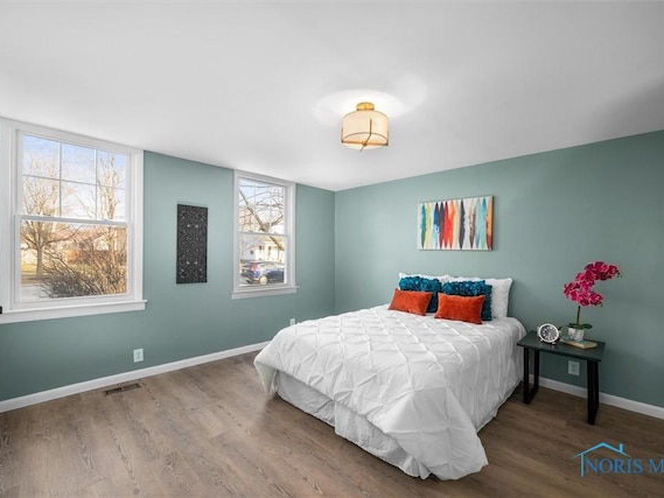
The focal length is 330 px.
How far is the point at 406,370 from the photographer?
2.06 meters

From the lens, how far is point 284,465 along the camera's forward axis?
6.67 feet

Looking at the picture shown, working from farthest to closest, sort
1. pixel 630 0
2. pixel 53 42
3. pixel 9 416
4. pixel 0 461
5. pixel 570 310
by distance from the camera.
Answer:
pixel 570 310 → pixel 9 416 → pixel 0 461 → pixel 53 42 → pixel 630 0

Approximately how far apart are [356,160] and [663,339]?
3.16 meters

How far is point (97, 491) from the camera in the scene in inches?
70.9

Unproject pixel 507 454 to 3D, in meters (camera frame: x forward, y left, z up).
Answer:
(2.18, -1.16, -1.36)

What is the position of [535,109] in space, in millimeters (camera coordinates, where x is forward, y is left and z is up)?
(2388, -1474, 1019)

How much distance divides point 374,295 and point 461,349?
2434 millimetres

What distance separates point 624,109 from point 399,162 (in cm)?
192

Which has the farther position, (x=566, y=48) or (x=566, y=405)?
(x=566, y=405)

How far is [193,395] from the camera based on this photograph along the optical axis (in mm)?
2959

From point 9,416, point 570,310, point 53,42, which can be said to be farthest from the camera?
point 570,310

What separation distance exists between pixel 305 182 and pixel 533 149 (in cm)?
285

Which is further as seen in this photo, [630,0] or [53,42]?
[53,42]

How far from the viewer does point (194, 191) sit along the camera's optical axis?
12.3ft

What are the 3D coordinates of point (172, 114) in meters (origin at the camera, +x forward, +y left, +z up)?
(2.53, 1.24, 1.04)

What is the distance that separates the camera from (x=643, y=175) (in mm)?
2796

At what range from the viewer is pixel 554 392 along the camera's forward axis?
10.3 ft

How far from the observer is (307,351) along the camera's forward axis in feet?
8.52

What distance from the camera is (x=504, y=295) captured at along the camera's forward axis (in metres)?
3.47

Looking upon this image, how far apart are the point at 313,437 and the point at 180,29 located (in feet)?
8.53

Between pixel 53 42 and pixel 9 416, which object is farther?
pixel 9 416

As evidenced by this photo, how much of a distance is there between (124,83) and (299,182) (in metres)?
2.86
